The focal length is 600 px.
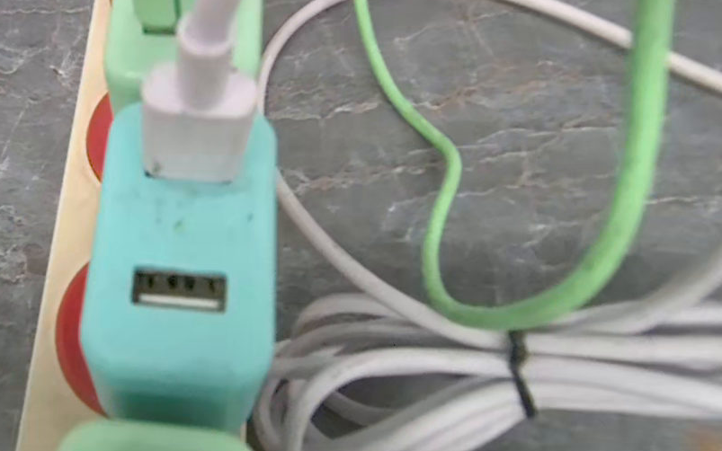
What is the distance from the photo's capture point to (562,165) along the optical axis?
0.186 m

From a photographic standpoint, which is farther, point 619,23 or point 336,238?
point 619,23

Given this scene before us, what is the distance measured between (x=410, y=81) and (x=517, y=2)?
1.64 inches

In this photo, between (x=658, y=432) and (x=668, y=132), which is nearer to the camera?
(x=658, y=432)

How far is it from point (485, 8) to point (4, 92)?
15.5 cm

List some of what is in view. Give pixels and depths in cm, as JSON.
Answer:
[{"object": "teal charger", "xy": [180, 340], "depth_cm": 7.2}]

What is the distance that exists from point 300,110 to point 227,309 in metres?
0.117

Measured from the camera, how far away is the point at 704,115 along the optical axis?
197mm

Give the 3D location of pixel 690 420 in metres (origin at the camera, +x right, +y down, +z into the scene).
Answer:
(0.065, 0.039, 0.163)

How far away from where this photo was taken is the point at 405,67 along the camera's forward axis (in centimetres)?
19.4

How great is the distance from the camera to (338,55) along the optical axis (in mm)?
193

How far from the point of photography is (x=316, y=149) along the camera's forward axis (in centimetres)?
17.9

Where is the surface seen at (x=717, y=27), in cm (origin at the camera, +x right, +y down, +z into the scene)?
(9.2, -5.2, 21.0)

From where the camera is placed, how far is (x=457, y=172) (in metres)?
0.181

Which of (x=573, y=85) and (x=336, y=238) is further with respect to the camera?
(x=573, y=85)

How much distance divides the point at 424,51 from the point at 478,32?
0.055 ft

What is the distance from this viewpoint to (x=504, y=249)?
0.174m

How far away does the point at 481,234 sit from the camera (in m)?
0.175
